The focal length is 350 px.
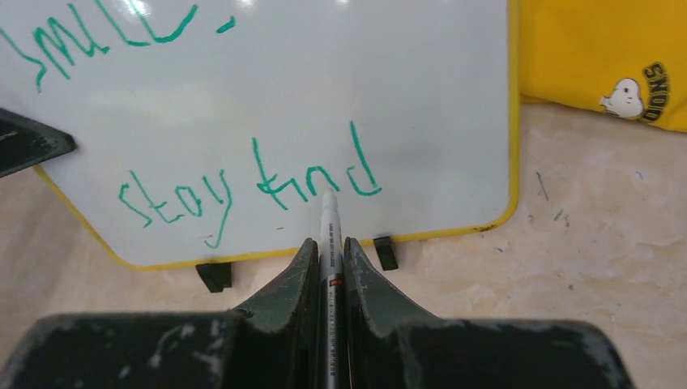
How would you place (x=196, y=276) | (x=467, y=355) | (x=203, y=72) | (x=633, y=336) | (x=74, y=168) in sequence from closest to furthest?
1. (x=467, y=355)
2. (x=203, y=72)
3. (x=633, y=336)
4. (x=74, y=168)
5. (x=196, y=276)

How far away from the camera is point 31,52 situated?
21.5cm

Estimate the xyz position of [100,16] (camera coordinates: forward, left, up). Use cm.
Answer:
(19.8, 14.0, 10.3)

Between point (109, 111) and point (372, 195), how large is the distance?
187 millimetres

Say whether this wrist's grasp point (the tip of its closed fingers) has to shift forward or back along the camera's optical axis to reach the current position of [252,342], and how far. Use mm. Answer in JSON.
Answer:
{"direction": "back", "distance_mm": 109}

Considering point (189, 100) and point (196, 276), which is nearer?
point (189, 100)

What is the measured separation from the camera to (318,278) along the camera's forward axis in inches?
4.18

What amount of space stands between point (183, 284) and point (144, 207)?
100 mm

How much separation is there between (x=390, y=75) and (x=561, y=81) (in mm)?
157

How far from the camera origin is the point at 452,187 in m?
0.234

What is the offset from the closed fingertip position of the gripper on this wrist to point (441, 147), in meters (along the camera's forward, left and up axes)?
(0.070, -0.064, 0.051)

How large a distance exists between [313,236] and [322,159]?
0.071m

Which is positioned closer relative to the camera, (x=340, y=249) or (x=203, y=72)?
(x=340, y=249)

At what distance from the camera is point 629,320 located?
235 millimetres

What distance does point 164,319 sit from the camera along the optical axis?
0.033 metres

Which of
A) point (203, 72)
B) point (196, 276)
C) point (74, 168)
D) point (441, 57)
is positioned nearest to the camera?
point (441, 57)

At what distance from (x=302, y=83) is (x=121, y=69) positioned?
0.115 m

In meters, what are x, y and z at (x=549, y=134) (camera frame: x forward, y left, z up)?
(0.287, -0.169, 0.051)

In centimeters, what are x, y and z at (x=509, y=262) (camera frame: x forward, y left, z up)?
(26.7, -12.7, -5.1)

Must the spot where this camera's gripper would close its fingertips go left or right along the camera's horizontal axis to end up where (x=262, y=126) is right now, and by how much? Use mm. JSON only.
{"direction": "left", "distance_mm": 49}

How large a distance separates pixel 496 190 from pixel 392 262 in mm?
92

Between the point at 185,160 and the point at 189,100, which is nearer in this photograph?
the point at 189,100

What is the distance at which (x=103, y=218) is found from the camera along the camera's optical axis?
0.295m

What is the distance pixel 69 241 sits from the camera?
1.335ft

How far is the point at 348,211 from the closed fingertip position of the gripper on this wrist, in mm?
109

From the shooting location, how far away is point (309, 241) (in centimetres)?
14.0

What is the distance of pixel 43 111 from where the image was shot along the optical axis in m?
0.240
